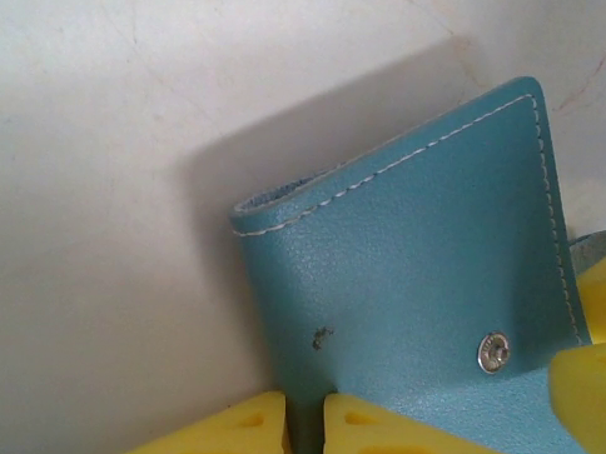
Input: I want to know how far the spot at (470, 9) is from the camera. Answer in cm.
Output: 11.3 centimetres
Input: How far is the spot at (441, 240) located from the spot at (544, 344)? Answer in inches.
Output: 1.7 inches
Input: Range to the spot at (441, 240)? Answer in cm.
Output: 9.2 centimetres
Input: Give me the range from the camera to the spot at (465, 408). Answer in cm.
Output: 10.3 centimetres
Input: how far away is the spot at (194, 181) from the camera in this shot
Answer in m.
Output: 0.081 metres
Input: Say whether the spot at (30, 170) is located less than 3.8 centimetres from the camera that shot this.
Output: no
